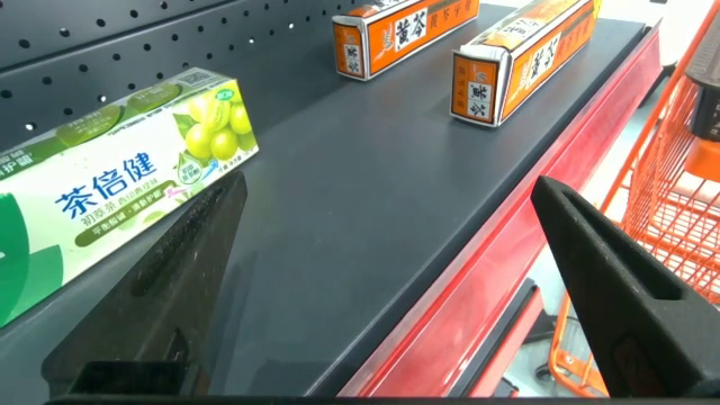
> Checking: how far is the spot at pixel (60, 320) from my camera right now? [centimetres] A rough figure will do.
Approximately 16 centimetres.
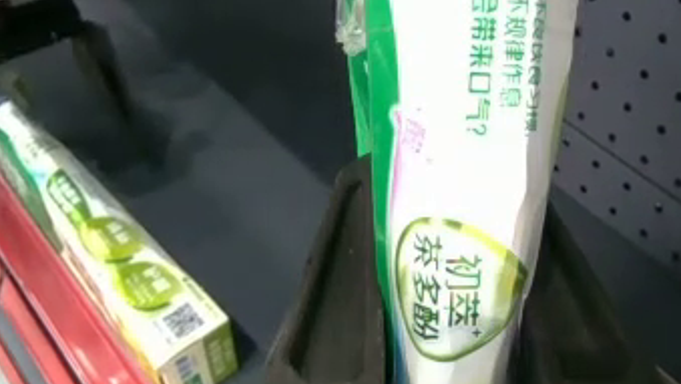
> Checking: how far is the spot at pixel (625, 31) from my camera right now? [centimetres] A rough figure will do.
Approximately 36 centimetres.
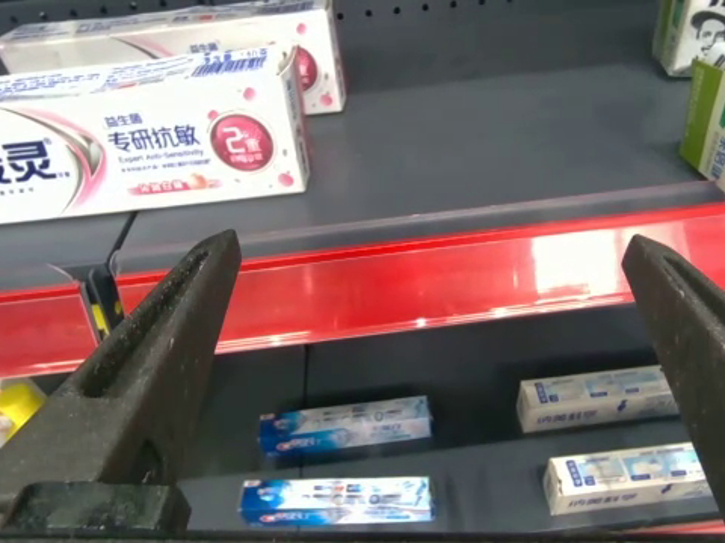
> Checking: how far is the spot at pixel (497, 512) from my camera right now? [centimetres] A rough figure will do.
Approximately 51 centimetres.
